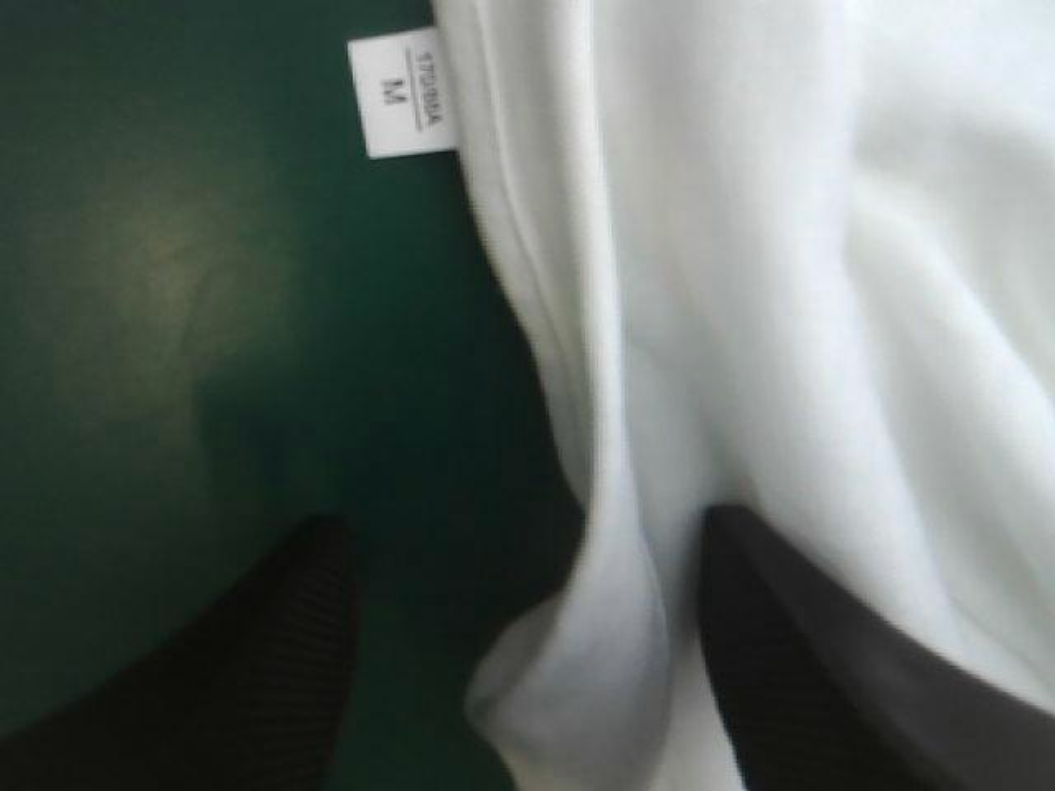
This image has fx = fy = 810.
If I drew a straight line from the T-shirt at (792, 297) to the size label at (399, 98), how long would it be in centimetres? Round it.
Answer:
6 cm.
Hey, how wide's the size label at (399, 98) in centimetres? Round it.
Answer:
1 cm.
